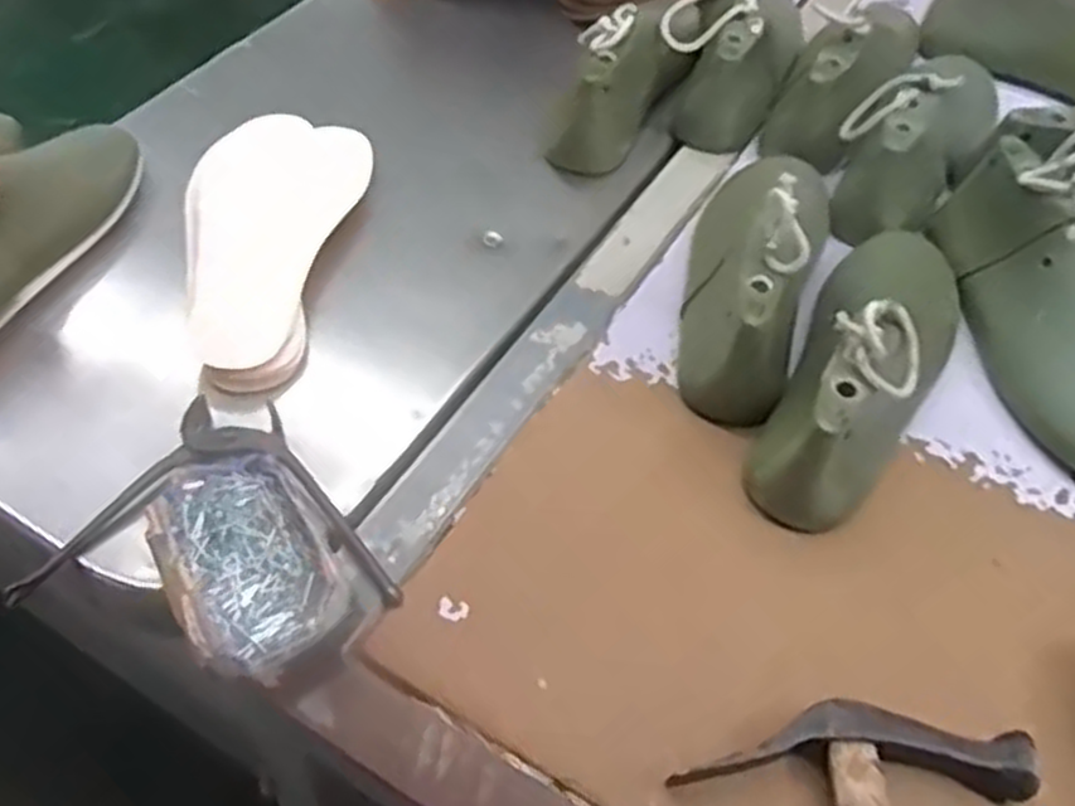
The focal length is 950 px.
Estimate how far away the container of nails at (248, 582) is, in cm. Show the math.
Edges: (179, 467), (301, 653)
Real span ≈ 11.6 cm
Apparent span = √((301 − 179)² + (653 − 467)²) = 222 px
Depth = focal length × real span ÷ apparent span = 950 × 11.6 ÷ 222 = 49.6 cm
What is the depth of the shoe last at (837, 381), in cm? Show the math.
Edges: (922, 234), (789, 529)
Real span ≈ 19.0 cm
Apparent span = √((922 − 789)² + (529 − 234)²) = 324 px
Depth = focal length × real span ÷ apparent span = 950 × 19.0 ÷ 324 = 55.7 cm
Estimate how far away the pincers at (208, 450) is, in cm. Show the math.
Edges: (1, 593), (403, 596)
Real span ≈ 22.8 cm
Apparent span = √((403 − 1)² + (596 − 593)²) = 402 px
Depth = focal length × real span ÷ apparent span = 950 × 22.8 ÷ 402 = 53.9 cm
